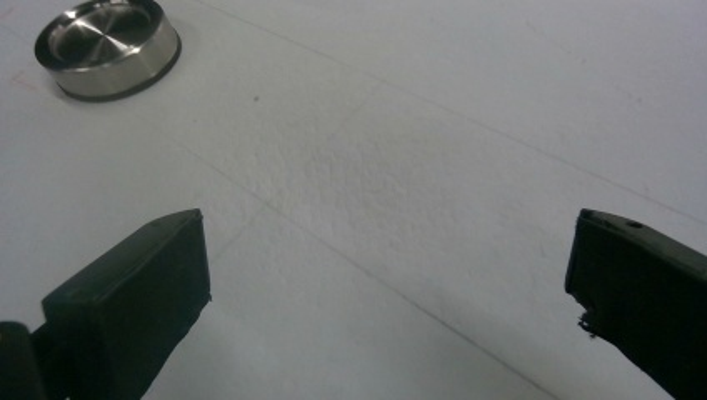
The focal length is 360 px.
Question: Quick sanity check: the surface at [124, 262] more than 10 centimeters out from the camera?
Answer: no

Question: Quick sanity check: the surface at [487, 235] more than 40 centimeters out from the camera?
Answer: no

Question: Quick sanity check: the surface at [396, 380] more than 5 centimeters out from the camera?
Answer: yes

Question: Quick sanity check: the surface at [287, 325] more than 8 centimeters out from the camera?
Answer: yes

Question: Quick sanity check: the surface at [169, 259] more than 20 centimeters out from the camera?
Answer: no

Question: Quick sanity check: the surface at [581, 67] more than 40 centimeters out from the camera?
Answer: no

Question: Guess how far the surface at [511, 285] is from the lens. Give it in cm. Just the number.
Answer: 13.8

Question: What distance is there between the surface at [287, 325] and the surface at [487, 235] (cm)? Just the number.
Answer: 8.7

